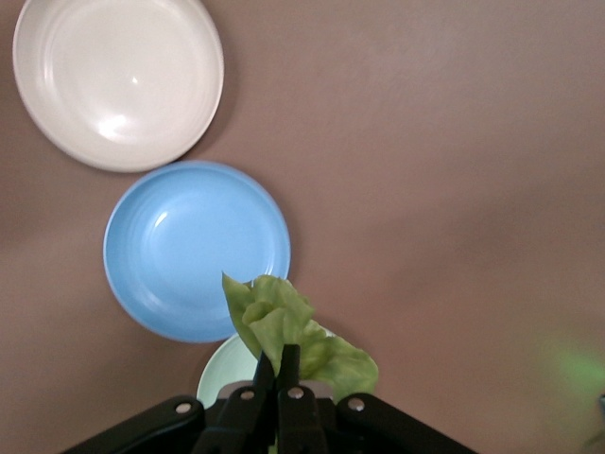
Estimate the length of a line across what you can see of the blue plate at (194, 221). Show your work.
True size ≈ 19.3 cm
Edges: (131, 315), (254, 181)
Apparent size = √((254 - 131)² + (315 - 181)²) = 182 px
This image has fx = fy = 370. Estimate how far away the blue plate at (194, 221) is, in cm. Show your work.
Depth = focal length · true size / apparent size = 370 · 19.3 / 182 = 39.2 cm
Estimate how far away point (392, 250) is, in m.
0.426
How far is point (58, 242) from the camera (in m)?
0.393
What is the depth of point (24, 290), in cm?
39.6
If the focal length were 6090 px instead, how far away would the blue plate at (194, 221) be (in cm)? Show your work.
Depth = focal length · true size / apparent size = 6090 · 19.3 / 182 = 645.8 cm
